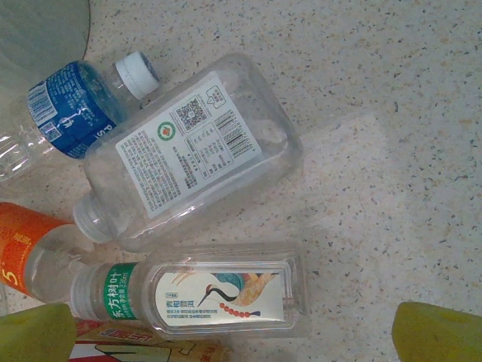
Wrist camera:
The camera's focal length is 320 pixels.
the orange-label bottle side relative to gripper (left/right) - Left
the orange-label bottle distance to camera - 224 mm
